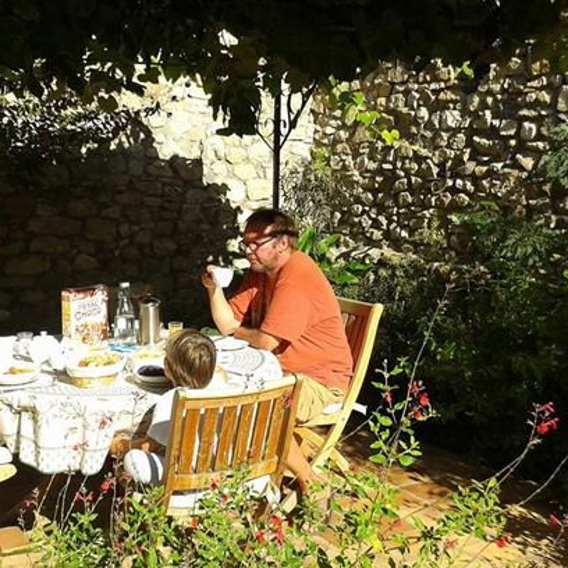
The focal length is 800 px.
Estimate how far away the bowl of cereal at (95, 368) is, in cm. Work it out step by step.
Edge pixels: (65, 371), (124, 365)
Physical size ≈ 22.1 cm
Size in the image = √((124 − 65)² + (371 − 365)²) = 59 px
Depth = focal length × physical size ÷ size in the image = 800 × 22.1 ÷ 59 = 299.7 cm
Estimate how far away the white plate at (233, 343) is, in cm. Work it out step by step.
Edge pixels: (214, 344), (248, 343)
Physical size ≈ 15.2 cm
Size in the image = √((248 − 214)² + (344 − 343)²) = 34 px
Depth = focal length × physical size ÷ size in the image = 800 × 15.2 ÷ 34 = 357.6 cm
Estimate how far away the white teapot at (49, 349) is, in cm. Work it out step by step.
Edge pixels: (45, 332), (45, 366)
Physical size ≈ 13.5 cm
Size in the image = 366 − 332 = 34 px
Depth = focal length × physical size ÷ size in the image = 800 × 13.5 ÷ 34 = 317.6 cm
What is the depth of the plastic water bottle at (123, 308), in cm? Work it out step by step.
Edge pixels: (122, 282), (124, 342)
Physical size ≈ 28.1 cm
Size in the image = √((124 − 122)² + (342 − 282)²) = 60 px
Depth = focal length × physical size ÷ size in the image = 800 × 28.1 ÷ 60 = 374.7 cm
